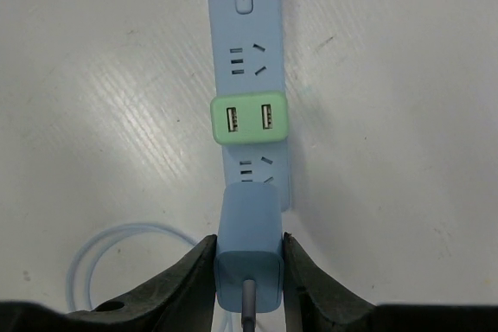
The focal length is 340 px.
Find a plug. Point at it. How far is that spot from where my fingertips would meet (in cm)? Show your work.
Where the fingertips would meet: pixel (249, 242), depth ~ 14.9 cm
Plug: pixel (253, 118), depth ~ 17.3 cm
Ahead = object depth - fingertip depth = 17.3 - 14.9 = 2.4 cm
Right of the fingertips ~ 0.1 cm
Down from the fingertips ~ -6.0 cm
Total distance = sqrt(ahead**2 + right**2 + down**2) = sqrt(2.4**2 + 0.1**2 + (-6.0)**2) = 6.5 cm
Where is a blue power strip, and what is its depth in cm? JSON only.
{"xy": [246, 22], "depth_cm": 20.2}
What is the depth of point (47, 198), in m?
0.263
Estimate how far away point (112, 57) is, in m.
0.237
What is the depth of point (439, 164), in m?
0.246
